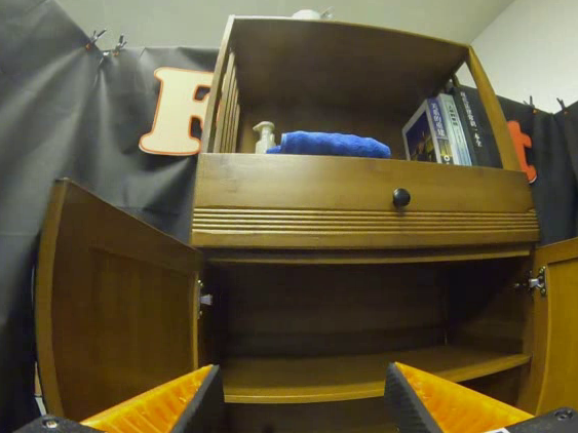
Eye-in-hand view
<question>What's the distance from my viewpoint to the spot at pixel x=196, y=316, in m?</question>
<answer>0.357 m</answer>
<question>Could you tell me how far apart the spot at pixel x=123, y=308 and the spot at pixel x=376, y=362 really are, in m?</question>
<answer>0.524 m</answer>
<question>How far apart are the spot at pixel x=572, y=192 and the spot at pixel x=196, y=229 in real space, point to point, in m?</question>
<answer>1.377 m</answer>
<question>Which is the more distant of the spot at pixel x=572, y=192 and the spot at pixel x=450, y=102?</question>
<answer>the spot at pixel x=572, y=192</answer>
<question>Estimate how far the spot at pixel x=357, y=210 lies from the spot at pixel x=196, y=316 in the physical scene. Report lengths in m.</question>
<answer>0.252 m</answer>
<question>Tell me: the spot at pixel x=376, y=362 or the spot at pixel x=196, y=229, which is nearer the camera?</question>
<answer>the spot at pixel x=196, y=229</answer>
